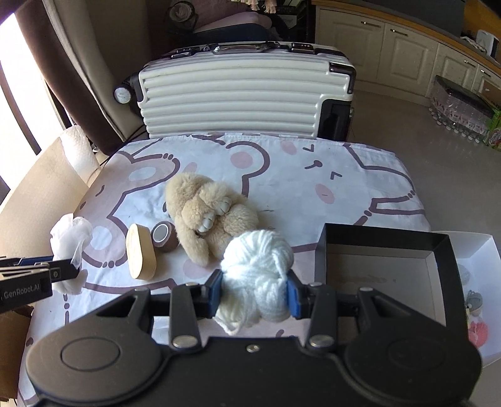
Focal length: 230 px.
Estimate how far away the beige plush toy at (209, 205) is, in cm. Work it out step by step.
Physical size ≈ 9.6 cm
Opposite edges: (177, 234), (230, 188)
Apparent size = sqrt((230 - 177)^2 + (234 - 188)^2) = 70 px
Distance from the camera = focal length * physical size / apparent size = 230 * 9.6 / 70 = 31.5 cm
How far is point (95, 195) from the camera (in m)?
0.43
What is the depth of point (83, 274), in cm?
17.4
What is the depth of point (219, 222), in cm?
30.3
